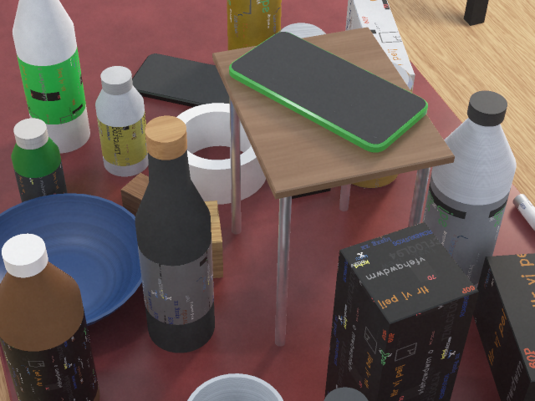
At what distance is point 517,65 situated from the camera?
7.113ft

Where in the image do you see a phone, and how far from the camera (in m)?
[329, 91], 0.747 m

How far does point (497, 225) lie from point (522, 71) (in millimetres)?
1421

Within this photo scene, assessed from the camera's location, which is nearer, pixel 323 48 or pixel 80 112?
pixel 323 48

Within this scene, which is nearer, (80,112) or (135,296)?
(135,296)

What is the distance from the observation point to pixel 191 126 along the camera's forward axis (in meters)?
0.986

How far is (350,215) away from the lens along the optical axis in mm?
948

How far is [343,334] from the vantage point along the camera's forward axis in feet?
2.305

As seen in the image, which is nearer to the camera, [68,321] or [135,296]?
[68,321]

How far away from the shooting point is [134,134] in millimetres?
950

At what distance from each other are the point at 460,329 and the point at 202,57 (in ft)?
1.919

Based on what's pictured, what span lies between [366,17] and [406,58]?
8.5 cm

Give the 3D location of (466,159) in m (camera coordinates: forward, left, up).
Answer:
(0.770, -0.163, 0.034)

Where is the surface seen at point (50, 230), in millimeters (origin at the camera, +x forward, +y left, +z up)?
(907, 209, -29)

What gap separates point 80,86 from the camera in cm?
97.6

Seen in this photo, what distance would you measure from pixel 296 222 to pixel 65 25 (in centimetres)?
29.8

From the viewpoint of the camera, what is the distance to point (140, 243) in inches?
29.34

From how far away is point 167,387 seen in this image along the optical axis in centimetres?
80.0
